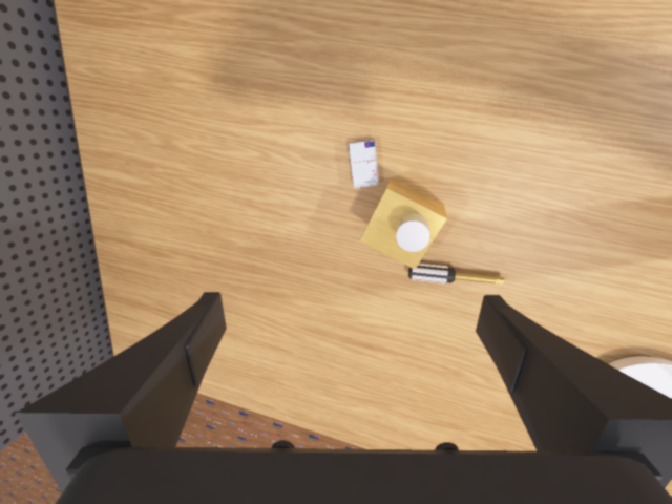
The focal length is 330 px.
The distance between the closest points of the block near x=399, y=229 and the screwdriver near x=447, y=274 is 16 millimetres.
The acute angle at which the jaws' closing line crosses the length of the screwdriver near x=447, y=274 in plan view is 0°.
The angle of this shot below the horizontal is 64°.
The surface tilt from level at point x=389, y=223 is 0°.
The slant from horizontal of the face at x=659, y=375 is 0°.
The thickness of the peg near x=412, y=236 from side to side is 31 millimetres.
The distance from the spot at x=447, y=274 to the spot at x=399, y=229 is 123 millimetres.
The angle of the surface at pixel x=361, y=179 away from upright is 90°.
